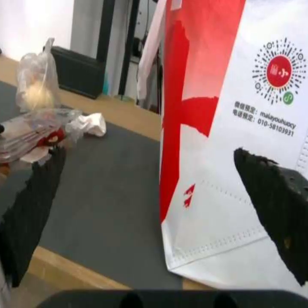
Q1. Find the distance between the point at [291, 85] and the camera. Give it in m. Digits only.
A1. 0.204

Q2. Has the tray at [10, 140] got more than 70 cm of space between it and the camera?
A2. no

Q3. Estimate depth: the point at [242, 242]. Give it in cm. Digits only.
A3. 23.8

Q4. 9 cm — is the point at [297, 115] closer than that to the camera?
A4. no

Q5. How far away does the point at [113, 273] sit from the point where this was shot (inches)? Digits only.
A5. 9.3

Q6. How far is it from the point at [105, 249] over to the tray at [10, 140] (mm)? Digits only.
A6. 181

